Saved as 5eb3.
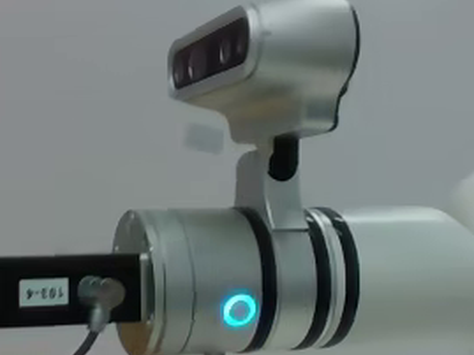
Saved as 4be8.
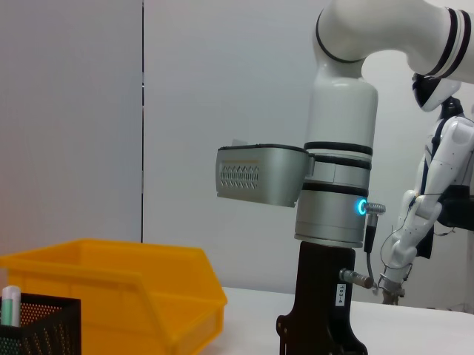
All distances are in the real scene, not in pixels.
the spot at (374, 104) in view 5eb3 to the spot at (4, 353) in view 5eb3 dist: 35.9 cm.
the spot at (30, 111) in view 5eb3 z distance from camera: 86.9 cm.
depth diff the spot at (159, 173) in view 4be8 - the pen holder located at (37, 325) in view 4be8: 55.0 cm.
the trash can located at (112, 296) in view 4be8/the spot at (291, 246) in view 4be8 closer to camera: The trash can located at (112, 296) in view 4be8.
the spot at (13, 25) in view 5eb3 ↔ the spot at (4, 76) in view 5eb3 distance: 4.1 cm.
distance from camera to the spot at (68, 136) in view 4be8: 68.3 cm.
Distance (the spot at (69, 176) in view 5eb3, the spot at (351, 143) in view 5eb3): 22.5 cm.
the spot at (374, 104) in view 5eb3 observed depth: 81.8 cm.
